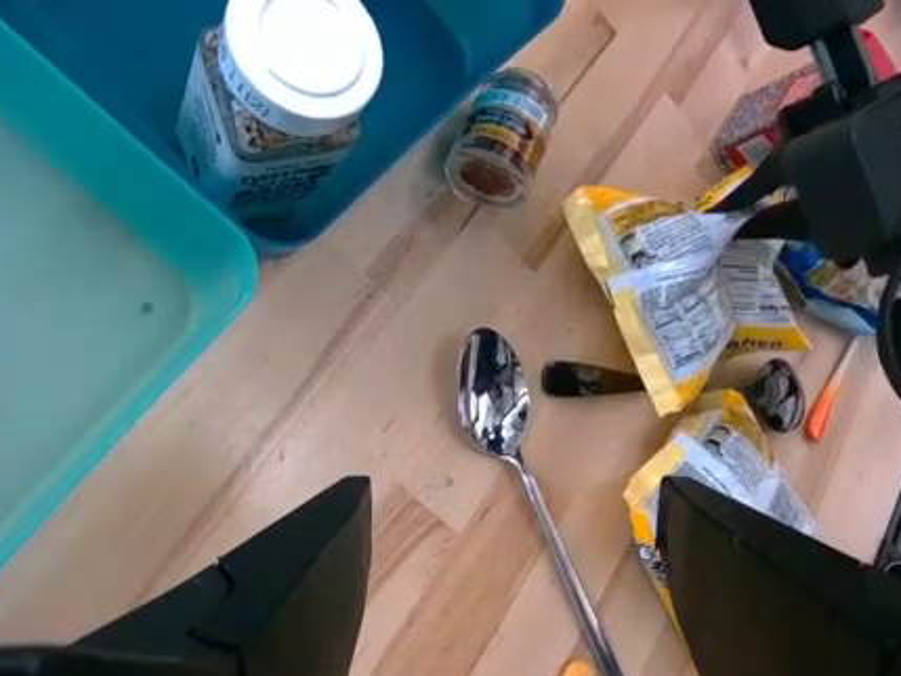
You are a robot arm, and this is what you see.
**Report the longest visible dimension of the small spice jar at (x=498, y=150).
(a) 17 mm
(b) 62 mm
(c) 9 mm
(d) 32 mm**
(b) 62 mm

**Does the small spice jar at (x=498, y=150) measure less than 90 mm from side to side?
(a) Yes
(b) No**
(a) Yes

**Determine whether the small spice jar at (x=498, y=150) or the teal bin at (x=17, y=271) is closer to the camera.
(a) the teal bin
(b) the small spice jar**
(a) the teal bin

